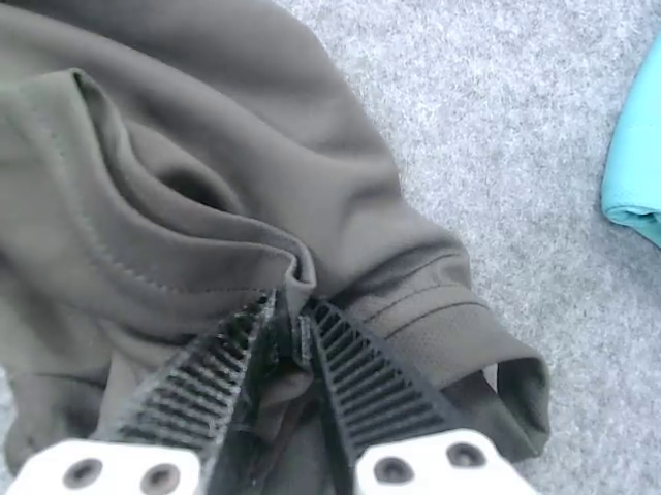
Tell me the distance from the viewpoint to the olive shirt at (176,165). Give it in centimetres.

Maybe 13.2 cm.

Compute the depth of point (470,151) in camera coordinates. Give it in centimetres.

Somewhere near 17.1 cm.

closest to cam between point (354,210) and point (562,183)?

Pretty sure it's point (354,210).

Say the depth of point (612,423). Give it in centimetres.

The depth is 16.1 cm.

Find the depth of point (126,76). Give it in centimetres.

Approximately 13.5 cm.

